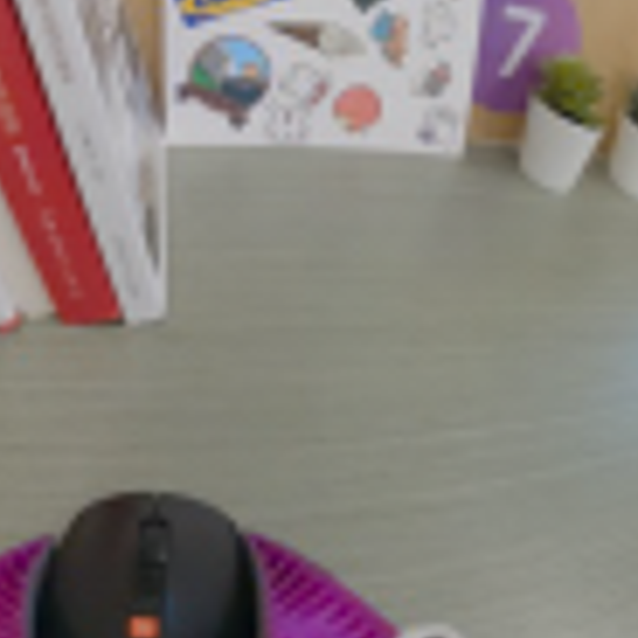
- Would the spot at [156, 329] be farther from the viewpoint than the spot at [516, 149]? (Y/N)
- N
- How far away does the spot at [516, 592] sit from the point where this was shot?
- 211 millimetres
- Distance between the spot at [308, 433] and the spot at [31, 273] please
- 132 millimetres
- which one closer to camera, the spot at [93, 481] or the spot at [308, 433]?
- the spot at [93, 481]
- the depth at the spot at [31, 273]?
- 229 millimetres
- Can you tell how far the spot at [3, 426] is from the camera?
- 213 millimetres
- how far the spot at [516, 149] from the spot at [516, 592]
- 347 millimetres
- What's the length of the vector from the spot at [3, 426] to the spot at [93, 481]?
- 45 millimetres
